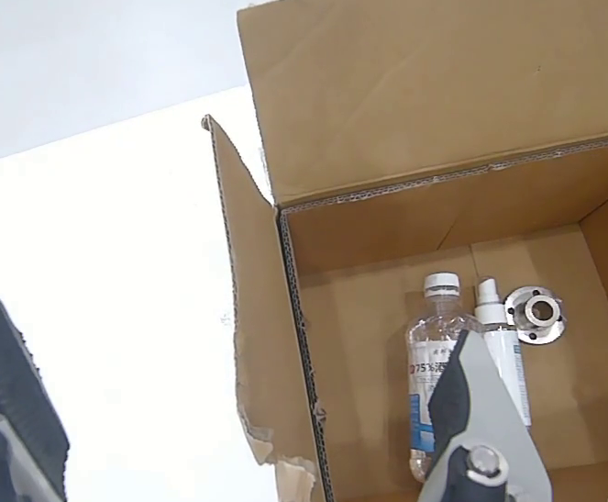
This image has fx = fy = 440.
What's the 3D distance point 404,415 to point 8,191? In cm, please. Roughly 53.6cm.
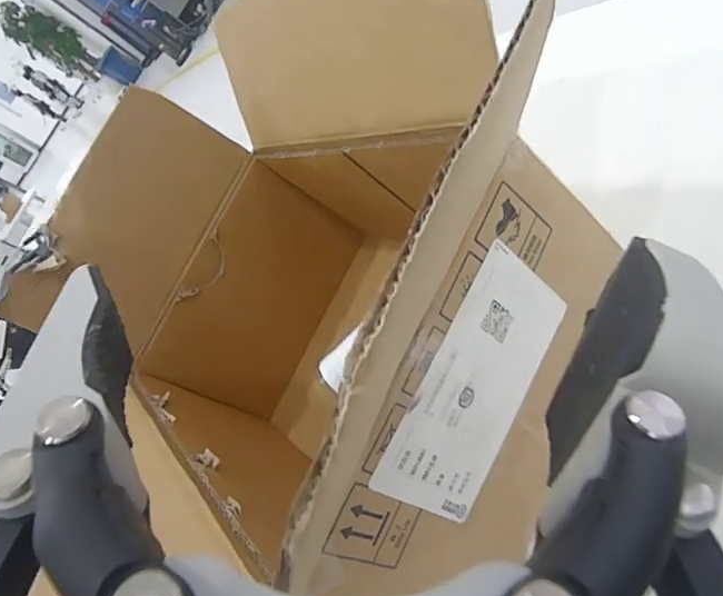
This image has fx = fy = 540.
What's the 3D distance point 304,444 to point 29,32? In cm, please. Roughly 604.9cm.
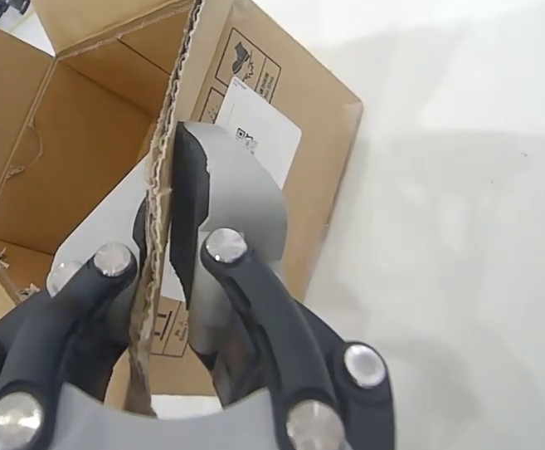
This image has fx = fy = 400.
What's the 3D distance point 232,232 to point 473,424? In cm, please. Roughly 20.6cm.
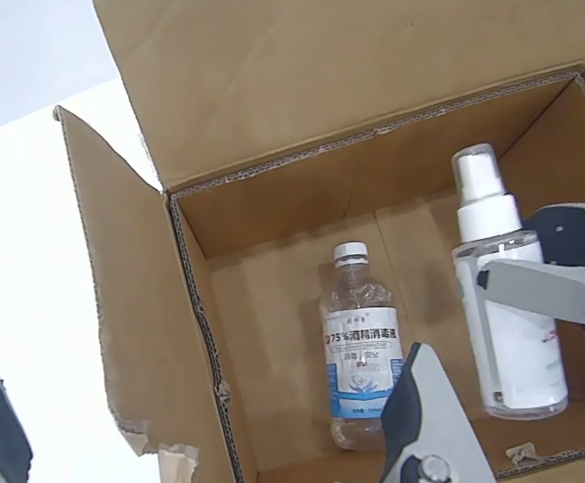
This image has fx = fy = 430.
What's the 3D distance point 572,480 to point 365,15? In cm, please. Roughly 29.3cm.
